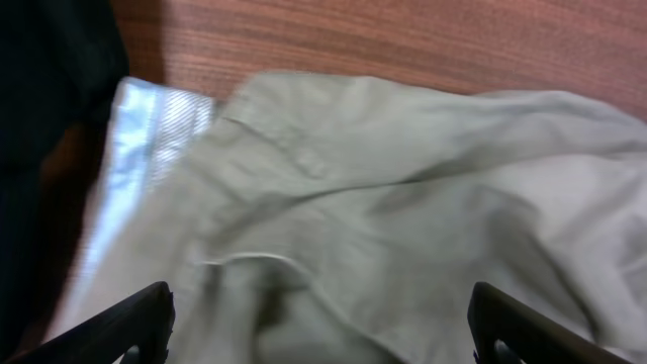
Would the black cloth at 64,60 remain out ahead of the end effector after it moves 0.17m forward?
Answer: No.
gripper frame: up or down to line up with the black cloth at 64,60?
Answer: Up.
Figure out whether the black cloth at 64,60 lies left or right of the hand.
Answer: left
